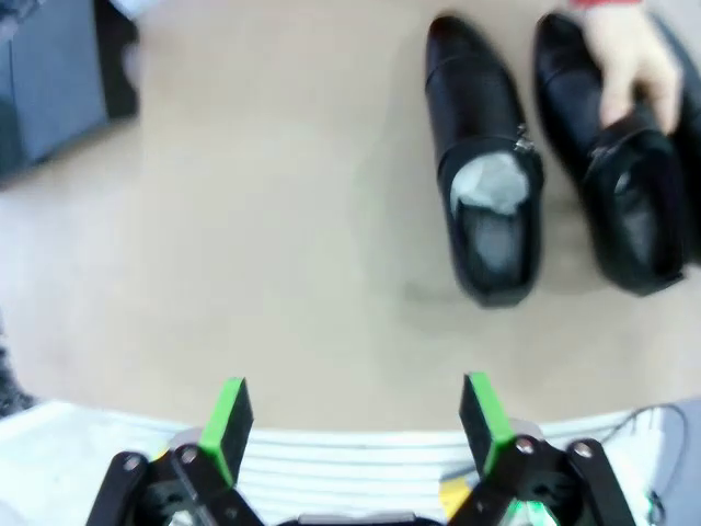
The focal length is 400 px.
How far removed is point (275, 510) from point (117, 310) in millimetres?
426

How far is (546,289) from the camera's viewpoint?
341 millimetres

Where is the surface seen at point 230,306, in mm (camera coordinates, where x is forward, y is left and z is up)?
(423, 132, -39)

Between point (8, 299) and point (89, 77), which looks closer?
point (89, 77)

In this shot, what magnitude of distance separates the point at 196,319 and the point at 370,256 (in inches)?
8.56

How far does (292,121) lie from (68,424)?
79.2 cm

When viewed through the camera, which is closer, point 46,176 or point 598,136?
point 598,136

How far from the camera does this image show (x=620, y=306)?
0.32 meters

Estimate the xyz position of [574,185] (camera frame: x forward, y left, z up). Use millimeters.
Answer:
(324, -208, 79)

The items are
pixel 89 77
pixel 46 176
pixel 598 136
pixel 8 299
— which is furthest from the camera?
pixel 8 299

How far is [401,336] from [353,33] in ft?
1.03

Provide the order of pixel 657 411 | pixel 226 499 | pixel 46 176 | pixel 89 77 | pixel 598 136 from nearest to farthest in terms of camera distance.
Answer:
pixel 226 499
pixel 598 136
pixel 89 77
pixel 657 411
pixel 46 176

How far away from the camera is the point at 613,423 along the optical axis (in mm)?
440

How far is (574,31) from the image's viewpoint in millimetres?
275

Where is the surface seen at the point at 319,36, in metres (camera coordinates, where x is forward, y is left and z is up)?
(0.372, 0.034, 0.249)

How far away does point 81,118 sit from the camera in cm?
38.6

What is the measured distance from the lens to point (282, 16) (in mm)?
380

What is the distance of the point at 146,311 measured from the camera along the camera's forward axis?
0.46 metres

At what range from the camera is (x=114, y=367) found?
48.3cm

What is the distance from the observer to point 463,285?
29.4 cm

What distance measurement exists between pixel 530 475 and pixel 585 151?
277mm

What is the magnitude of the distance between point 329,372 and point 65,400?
0.50m

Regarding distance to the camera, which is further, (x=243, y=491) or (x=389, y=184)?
(x=243, y=491)
